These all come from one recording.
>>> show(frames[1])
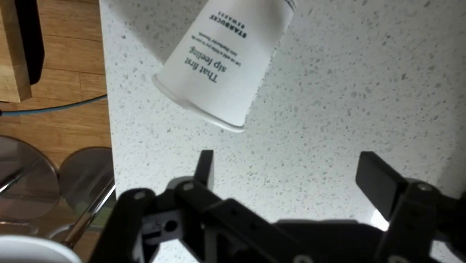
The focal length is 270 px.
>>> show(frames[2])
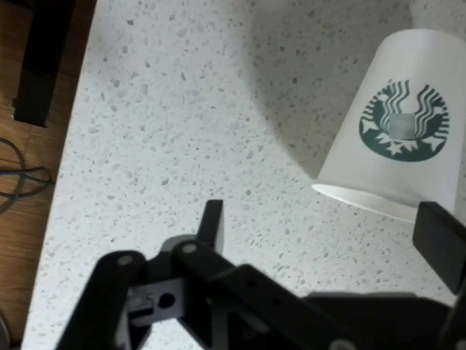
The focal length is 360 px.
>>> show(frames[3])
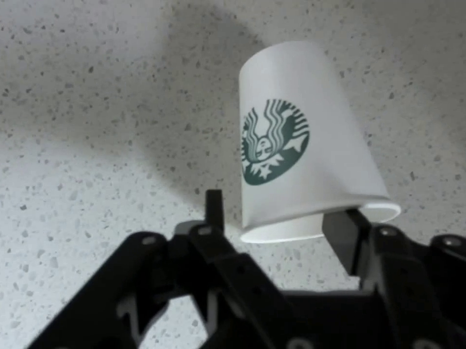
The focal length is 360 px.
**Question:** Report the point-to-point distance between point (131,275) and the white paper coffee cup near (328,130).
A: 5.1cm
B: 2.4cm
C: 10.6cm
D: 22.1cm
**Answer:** C: 10.6cm

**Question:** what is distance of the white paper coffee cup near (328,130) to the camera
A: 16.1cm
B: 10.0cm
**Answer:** A: 16.1cm

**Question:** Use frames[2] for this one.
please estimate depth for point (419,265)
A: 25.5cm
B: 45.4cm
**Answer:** A: 25.5cm

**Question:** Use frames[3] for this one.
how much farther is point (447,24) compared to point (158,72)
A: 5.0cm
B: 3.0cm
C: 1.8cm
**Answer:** A: 5.0cm

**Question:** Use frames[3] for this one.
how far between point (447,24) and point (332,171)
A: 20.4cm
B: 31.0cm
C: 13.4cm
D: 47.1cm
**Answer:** A: 20.4cm

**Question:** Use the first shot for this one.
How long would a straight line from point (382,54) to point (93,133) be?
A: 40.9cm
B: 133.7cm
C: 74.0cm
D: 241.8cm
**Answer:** B: 133.7cm

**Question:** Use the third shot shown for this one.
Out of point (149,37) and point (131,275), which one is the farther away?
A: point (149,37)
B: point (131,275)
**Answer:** A: point (149,37)

